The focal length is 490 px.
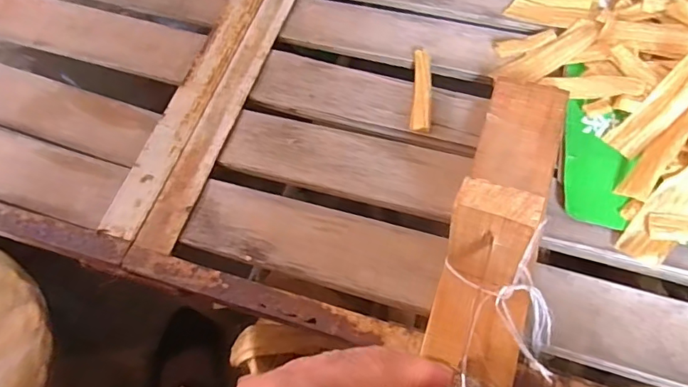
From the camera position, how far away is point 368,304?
0.553 m

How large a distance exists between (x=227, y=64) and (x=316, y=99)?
0.326 ft

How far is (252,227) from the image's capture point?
15.46 inches

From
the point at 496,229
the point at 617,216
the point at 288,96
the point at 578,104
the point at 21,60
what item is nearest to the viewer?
the point at 496,229

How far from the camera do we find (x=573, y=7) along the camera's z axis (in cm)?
45.2

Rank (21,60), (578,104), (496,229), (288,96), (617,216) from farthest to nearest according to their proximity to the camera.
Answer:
(21,60) > (288,96) > (578,104) > (617,216) > (496,229)

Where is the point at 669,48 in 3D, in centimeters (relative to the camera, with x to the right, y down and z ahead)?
(26.5, -11.9, 38.8)

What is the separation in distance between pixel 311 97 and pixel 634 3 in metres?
0.308

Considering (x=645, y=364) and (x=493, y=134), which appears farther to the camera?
(x=493, y=134)

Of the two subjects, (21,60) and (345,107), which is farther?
(21,60)

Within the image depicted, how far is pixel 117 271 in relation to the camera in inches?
15.92

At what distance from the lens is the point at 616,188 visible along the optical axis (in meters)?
0.366

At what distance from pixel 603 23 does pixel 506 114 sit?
0.142 m

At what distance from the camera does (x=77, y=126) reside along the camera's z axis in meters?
0.440

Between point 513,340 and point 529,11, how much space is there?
0.313 m

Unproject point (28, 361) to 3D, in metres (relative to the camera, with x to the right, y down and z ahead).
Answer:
(-0.259, 0.137, 0.414)

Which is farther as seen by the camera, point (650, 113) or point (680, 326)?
point (650, 113)

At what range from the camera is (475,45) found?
1.474ft

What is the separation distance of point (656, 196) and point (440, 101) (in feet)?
0.584

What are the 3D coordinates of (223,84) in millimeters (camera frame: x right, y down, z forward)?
(-113, -103, 459)

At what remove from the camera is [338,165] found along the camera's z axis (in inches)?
16.16

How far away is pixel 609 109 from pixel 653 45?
0.066 m

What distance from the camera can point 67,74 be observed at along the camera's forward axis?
0.707 metres
